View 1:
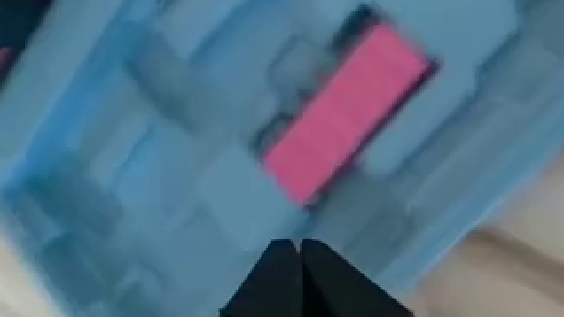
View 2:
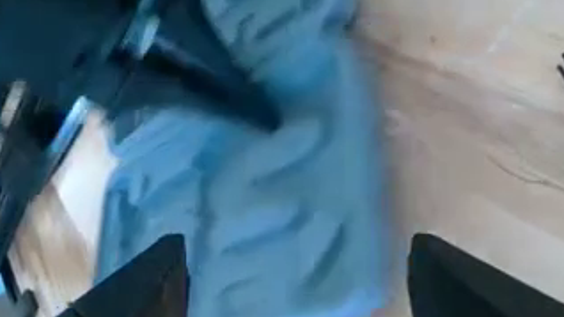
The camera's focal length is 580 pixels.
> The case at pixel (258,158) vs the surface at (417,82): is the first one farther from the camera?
Yes.
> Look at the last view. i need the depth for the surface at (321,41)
10.7 in.
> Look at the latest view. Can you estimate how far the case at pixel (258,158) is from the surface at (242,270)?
2.2 in.
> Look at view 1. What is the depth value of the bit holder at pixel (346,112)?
6.2 in.
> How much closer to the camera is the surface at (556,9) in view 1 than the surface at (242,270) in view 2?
5.4 in.
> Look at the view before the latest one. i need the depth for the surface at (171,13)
7.1 in.
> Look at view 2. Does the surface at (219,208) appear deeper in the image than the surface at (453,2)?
Yes.
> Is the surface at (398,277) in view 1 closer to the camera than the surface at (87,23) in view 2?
Yes.
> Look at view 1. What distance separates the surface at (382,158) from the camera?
6.2 in.
